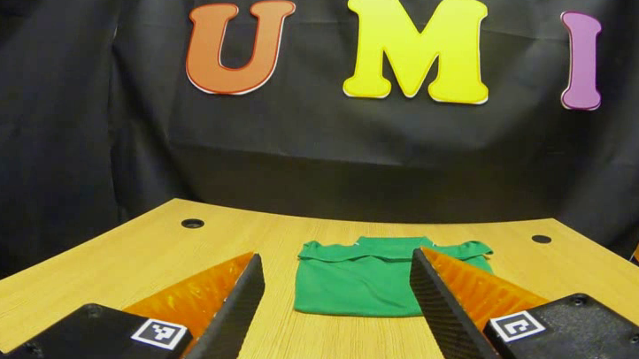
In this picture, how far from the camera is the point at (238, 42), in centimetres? Estimated at 60.8 cm.
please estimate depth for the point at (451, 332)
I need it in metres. It's about 0.086 m away.
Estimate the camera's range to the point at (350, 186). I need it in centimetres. It's roughly 63.8 cm from the lens.
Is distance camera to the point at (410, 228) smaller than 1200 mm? yes
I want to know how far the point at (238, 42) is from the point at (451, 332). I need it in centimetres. It's about 73.3 cm.
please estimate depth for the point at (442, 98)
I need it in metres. Looks like 0.554 m.
